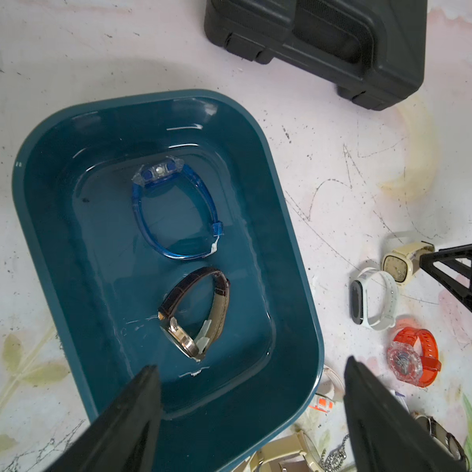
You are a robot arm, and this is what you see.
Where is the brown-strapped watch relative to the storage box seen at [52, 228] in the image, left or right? right
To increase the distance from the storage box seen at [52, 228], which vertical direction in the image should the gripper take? down
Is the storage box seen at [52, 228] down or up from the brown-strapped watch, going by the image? up
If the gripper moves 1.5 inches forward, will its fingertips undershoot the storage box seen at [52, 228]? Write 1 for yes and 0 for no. 1
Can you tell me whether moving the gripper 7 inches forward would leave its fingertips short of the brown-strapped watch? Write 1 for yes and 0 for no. 0
